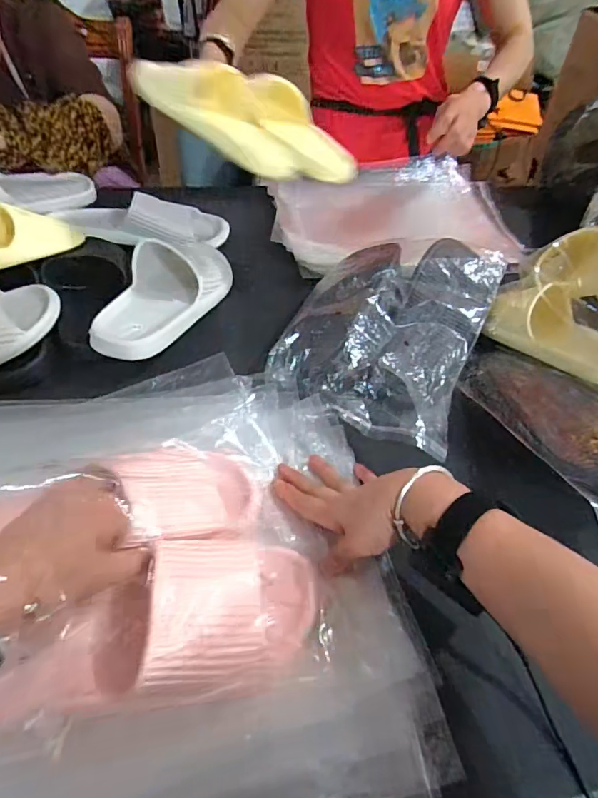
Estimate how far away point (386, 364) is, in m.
0.548
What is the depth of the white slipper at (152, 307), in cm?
63.1
